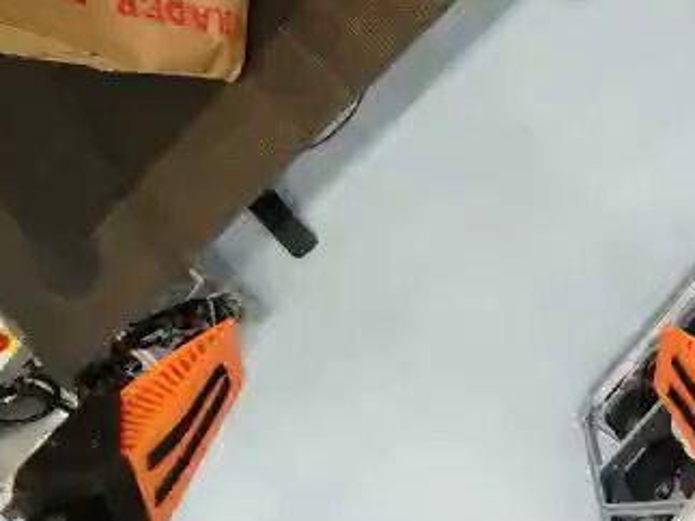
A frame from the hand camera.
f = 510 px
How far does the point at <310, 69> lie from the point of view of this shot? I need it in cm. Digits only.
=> 59
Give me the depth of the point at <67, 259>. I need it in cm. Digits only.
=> 74
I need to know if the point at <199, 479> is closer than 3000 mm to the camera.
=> Yep
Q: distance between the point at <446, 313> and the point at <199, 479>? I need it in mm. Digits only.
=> 836
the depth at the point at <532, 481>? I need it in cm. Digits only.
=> 124
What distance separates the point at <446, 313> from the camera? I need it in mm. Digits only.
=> 1248
